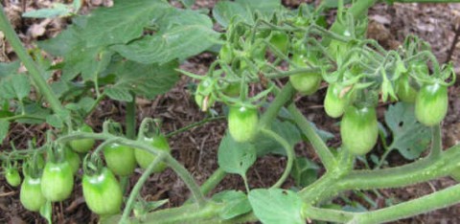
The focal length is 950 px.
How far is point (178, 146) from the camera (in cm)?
93.6
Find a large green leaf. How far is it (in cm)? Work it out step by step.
Pixel: (172, 38)
Edge pixels: (123, 56), (212, 25)
Apparent size = √((212 - 123)² + (56 - 25)²) = 94 px
True size ≈ 6.7 cm
Depth = focal length × true size / apparent size = 950 × 6.7 / 94 = 67.7 cm
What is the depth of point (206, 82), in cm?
61.3
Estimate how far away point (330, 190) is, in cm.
68.0
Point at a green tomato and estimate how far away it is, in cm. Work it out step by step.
Pixel: (359, 129)
Edge pixels: (357, 154), (360, 108)
Apparent size = √((360 - 357)² + (154 - 108)²) = 46 px
True size ≈ 3.0 cm
Depth = focal length × true size / apparent size = 950 × 3.0 / 46 = 62.0 cm
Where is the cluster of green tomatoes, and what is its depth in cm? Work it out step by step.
Pixel: (318, 66)
Edge pixels: (192, 76), (447, 89)
Apparent size = √((447 - 192)² + (89 - 76)²) = 255 px
True size ≈ 16.4 cm
Depth = focal length × true size / apparent size = 950 × 16.4 / 255 = 61.1 cm
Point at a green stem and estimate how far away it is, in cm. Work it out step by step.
Pixel: (149, 149)
Edge pixels: (62, 136), (204, 197)
Apparent size = √((204 - 62)² + (197 - 136)²) = 155 px
True size ≈ 10.7 cm
Depth = focal length × true size / apparent size = 950 × 10.7 / 155 = 65.6 cm
